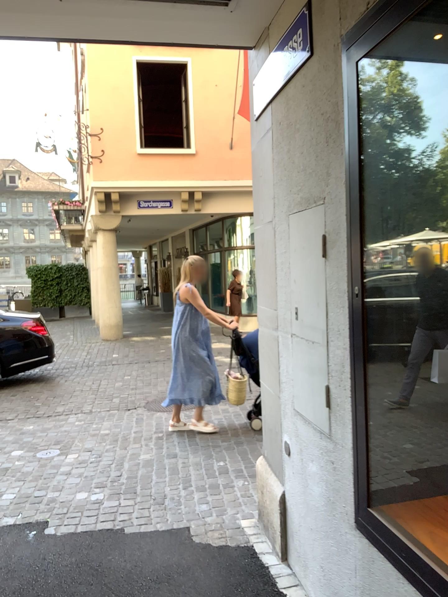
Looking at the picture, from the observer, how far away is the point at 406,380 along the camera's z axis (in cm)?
171

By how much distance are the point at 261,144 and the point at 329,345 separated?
4.03 feet

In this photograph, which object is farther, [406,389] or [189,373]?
[189,373]

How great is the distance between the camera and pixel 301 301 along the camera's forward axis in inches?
85.1

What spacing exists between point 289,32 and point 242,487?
2.83 metres

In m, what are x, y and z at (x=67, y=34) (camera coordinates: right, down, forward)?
(-0.72, -1.20, 2.29)

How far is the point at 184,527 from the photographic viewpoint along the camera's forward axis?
9.72 ft

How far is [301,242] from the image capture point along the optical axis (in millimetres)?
2135

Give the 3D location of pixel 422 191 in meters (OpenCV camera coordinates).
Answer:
(0.67, -0.36, 1.70)

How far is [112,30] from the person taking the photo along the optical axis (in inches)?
91.0

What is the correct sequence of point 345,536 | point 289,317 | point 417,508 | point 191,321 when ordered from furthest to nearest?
1. point 191,321
2. point 289,317
3. point 345,536
4. point 417,508

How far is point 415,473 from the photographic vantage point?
5.70 feet

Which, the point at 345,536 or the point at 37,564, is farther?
the point at 37,564

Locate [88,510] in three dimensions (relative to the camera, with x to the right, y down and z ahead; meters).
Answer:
(-0.89, 1.39, 3.25)

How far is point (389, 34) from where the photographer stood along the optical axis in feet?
4.77

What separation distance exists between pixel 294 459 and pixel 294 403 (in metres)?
0.27

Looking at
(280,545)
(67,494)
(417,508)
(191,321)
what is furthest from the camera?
(191,321)

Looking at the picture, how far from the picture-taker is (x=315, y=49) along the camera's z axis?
6.14ft

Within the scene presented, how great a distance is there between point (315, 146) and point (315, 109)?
138 millimetres

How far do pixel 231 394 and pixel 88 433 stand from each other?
1418 mm

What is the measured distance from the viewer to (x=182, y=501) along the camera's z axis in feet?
10.9

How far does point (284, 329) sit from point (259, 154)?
3.14 feet

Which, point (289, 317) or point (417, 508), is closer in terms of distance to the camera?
point (417, 508)
